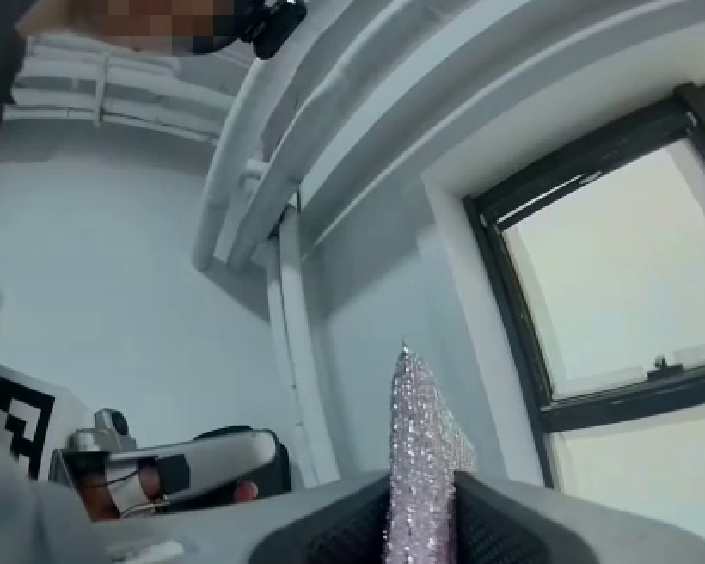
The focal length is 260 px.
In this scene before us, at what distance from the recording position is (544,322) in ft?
2.462

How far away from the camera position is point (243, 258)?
1.518 metres

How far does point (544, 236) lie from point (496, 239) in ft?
0.601

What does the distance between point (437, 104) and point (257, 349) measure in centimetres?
141.2

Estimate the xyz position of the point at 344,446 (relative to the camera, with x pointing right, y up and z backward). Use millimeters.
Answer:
(-76, -777, -1108)

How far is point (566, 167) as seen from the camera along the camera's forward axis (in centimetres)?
68.6

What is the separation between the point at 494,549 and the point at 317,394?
101.4 cm

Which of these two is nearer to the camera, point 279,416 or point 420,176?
point 420,176

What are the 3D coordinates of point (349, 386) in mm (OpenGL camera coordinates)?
(-27, -458, -1108)

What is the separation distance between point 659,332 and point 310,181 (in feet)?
5.028

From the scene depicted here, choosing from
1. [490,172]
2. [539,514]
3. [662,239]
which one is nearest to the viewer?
[539,514]

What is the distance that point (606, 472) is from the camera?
16.95 inches

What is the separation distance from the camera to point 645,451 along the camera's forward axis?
0.346m

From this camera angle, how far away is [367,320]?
103.8cm

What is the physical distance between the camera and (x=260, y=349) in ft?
4.704

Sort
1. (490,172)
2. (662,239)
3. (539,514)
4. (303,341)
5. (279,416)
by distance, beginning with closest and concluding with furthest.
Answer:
(539,514)
(662,239)
(490,172)
(303,341)
(279,416)

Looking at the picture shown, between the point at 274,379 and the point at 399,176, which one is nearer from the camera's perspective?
the point at 399,176

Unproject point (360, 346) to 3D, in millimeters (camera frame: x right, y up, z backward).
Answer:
(26, -264, -1060)

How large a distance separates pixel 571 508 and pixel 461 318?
2.184ft

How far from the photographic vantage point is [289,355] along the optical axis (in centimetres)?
108.9

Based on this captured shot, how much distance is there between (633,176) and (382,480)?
1097mm

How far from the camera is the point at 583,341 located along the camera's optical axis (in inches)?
24.48

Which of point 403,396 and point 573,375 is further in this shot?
point 573,375
